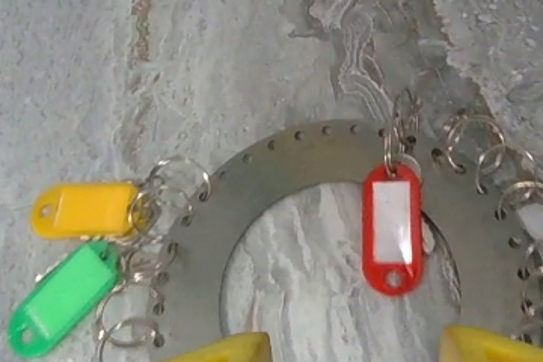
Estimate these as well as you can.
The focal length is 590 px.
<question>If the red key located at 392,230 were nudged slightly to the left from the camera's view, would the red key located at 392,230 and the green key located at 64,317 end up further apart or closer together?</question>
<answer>Closer together</answer>
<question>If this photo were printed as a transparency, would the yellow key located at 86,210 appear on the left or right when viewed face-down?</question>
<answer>Right</answer>
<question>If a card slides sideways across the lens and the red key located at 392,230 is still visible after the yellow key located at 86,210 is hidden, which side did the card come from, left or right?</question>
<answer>Left</answer>
